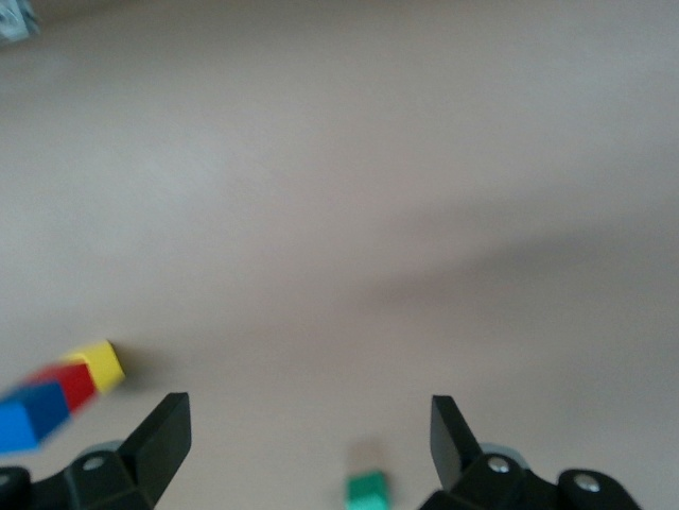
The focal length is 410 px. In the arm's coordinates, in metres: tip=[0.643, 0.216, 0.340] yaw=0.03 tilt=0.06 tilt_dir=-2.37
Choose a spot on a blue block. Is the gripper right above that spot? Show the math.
Blue block: at (34, 409)
Going straight down, the gripper lands at: (342, 262)
Error right in the picture ≈ -0.302 m
Error up in the picture ≈ -0.122 m
Picture right, in the arm's axes = (cos(yaw), sin(yaw)) = (cos(0.03), sin(0.03)) = (1.000, 0.030)
Picture up, in the arm's axes = (-sin(yaw), cos(yaw)) = (-0.030, 1.000)
Move = error right × picture right + error up × picture up = -0.302 × (1.000, 0.030) + (-0.122) × (-0.030, 1.000) = (-0.298, -0.131) m
Target = tip + move = (0.643, 0.216) + (-0.298, -0.131) = (0.345, 0.085) m
Distance to move = √((-0.298)² + (-0.131)²) = 0.326 m
Lined up (within 0.02 m)? 0.326 ≥ 0.02, so no
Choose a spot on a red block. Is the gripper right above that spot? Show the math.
Red block: at (74, 377)
Going straight down, the gripper lands at: (342, 262)
Error right in the picture ≈ -0.299 m
Error up in the picture ≈ -0.114 m
Picture right, in the arm's axes = (cos(yaw), sin(yaw)) = (cos(0.03), sin(0.03)) = (1.000, 0.030)
Picture up, in the arm's axes = (-sin(yaw), cos(yaw)) = (-0.030, 1.000)
Move = error right × picture right + error up × picture up = -0.299 × (1.000, 0.030) + (-0.114) × (-0.030, 1.000) = (-0.296, -0.123) m
Target = tip + move = (0.643, 0.216) + (-0.296, -0.123) = (0.347, 0.093) m
Distance to move = √((-0.296)² + (-0.123)²) = 0.321 m
Lined up (within 0.02 m)? 0.321 ≥ 0.02, so no
